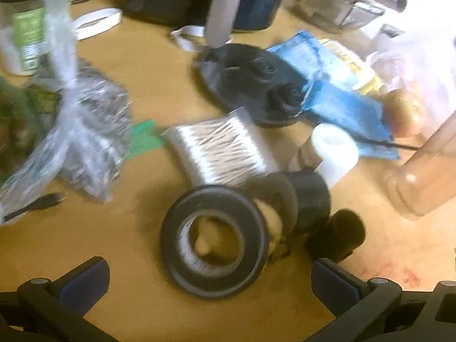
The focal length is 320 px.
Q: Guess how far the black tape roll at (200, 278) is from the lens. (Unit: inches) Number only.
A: 8.1
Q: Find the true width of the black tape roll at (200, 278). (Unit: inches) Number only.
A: 2.8
